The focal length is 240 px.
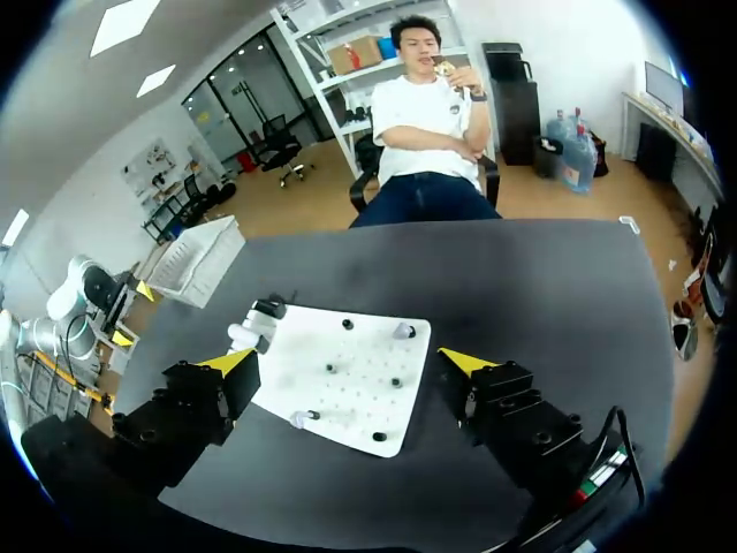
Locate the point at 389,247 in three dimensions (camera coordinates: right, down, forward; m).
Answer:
(0.055, -0.034, 0.384)

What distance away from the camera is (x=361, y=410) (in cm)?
22.8

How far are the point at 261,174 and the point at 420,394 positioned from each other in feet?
14.304

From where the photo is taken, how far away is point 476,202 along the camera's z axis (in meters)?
0.673

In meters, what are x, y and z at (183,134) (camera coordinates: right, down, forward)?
(-3.420, -2.686, 3.417)

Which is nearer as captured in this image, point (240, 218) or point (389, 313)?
point (389, 313)

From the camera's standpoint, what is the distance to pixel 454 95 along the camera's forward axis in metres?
0.675

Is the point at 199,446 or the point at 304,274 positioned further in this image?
the point at 304,274

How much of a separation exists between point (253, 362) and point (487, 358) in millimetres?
228

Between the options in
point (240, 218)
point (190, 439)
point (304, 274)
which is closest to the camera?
point (190, 439)

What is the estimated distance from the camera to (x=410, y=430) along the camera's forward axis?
0.658 feet

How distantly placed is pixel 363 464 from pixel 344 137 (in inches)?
83.30

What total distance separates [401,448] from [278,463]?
151 millimetres

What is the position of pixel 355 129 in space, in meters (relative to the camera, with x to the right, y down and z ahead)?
(0.002, -1.072, 1.667)

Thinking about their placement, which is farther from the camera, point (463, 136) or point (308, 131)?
point (308, 131)

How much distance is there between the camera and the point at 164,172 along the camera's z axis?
10.612 feet

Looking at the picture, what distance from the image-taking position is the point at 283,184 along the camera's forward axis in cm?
283.3

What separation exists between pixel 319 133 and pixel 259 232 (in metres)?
2.304

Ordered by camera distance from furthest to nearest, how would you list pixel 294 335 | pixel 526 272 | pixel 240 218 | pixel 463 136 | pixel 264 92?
pixel 264 92 > pixel 240 218 > pixel 463 136 > pixel 294 335 > pixel 526 272

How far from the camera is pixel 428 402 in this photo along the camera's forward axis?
213 millimetres

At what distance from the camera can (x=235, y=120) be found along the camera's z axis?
140.86 inches

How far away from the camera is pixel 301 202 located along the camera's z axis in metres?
2.420

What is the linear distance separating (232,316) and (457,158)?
843 millimetres
